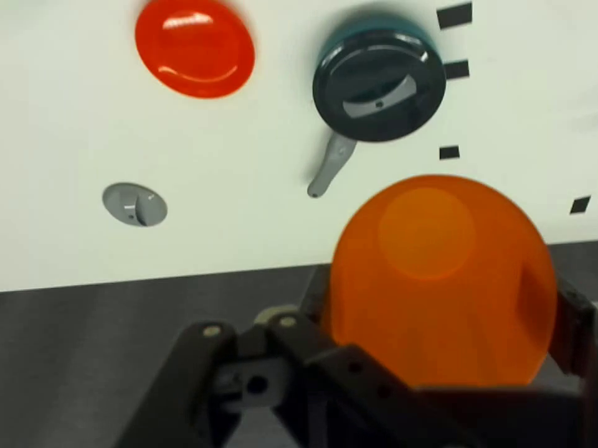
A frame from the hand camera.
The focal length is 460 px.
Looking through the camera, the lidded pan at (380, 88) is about 0.385 metres away.
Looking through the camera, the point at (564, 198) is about 0.521 metres away.
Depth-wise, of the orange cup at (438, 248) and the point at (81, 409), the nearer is the orange cup at (438, 248).
